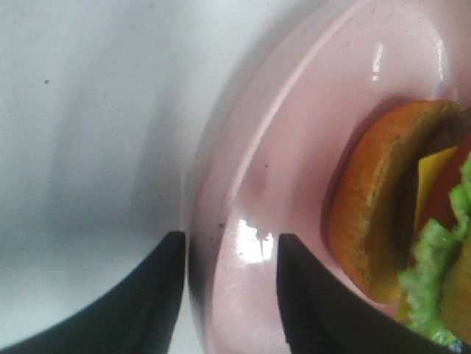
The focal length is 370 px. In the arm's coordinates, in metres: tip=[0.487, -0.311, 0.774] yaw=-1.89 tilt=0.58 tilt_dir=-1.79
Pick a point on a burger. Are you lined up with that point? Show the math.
Burger: at (389, 214)
Where the gripper would land: (207, 234)
Offset right in the picture ≈ 0.076 m
Offset up in the picture ≈ -0.001 m
Picture right, in the arm's axes = (cos(yaw), sin(yaw)) = (cos(-1.89), sin(-1.89)) = (-0.314, -0.949)
Picture up, in the arm's axes = (-sin(yaw), cos(yaw)) = (0.949, -0.314)
Move = offset right · picture right + offset up · picture up = 0.076 · (-0.314, -0.949) + (-0.001) · (0.949, -0.314) = (-0.025, -0.072) m
Goal = tip + move = (0.487, -0.311) + (-0.025, -0.072) = (0.462, -0.383) m
Distance to move = √((-0.025)² + (-0.072)²) = 0.076 m
Lined up (within 0.02 m)? 0.076 ≥ 0.02, so no
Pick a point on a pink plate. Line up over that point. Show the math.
Pink plate: at (294, 147)
Where the gripper would land: (207, 234)
Offset right in the picture ≈ 0.037 m
Offset up in the picture ≈ 0.029 m
Picture right, in the arm's axes = (cos(yaw), sin(yaw)) = (cos(-1.89), sin(-1.89)) = (-0.314, -0.949)
Picture up, in the arm's axes = (-sin(yaw), cos(yaw)) = (0.949, -0.314)
Move = offset right · picture right + offset up · picture up = 0.037 · (-0.314, -0.949) + 0.029 · (0.949, -0.314) = (0.016, -0.044) m
Goal = tip + move = (0.487, -0.311) + (0.016, -0.044) = (0.503, -0.355) m
Distance to move = √(0.016² + (-0.044)²) = 0.047 m
Lined up before the move (within 0.02 m)? 0.047 ≥ 0.02, so no
